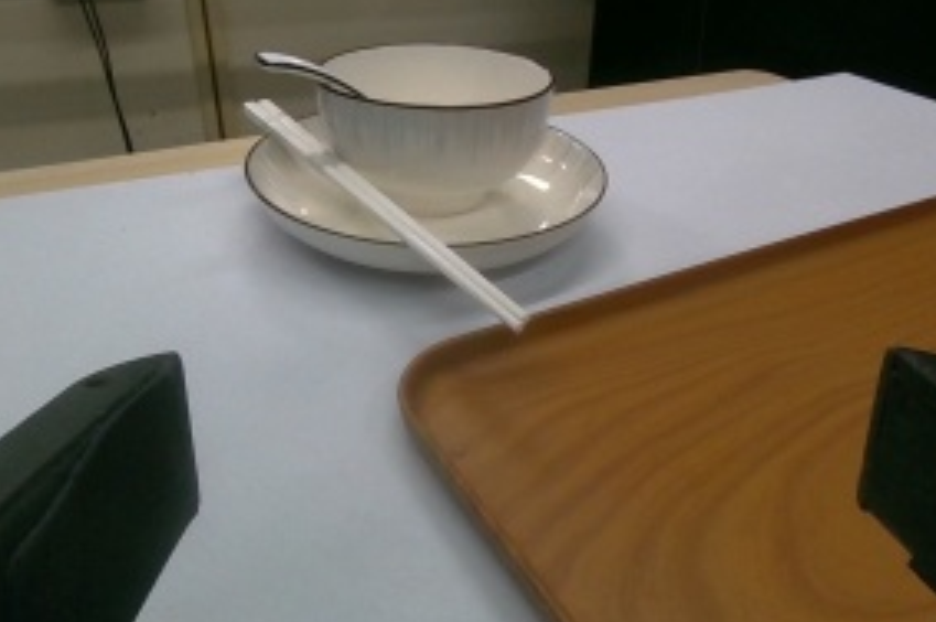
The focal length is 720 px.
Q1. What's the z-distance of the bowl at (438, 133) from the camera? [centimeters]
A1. It's roughly 31.1 centimeters from the lens.

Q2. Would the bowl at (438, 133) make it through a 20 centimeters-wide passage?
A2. Yes

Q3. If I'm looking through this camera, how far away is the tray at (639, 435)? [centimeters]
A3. It's about 24.4 centimeters away.

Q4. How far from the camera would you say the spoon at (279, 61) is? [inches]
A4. It's roughly 12.2 inches from the lens.

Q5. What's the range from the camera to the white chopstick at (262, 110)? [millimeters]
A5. I'd estimate 396 millimeters.

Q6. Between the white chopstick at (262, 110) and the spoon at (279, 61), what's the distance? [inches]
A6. About 3.6 inches.

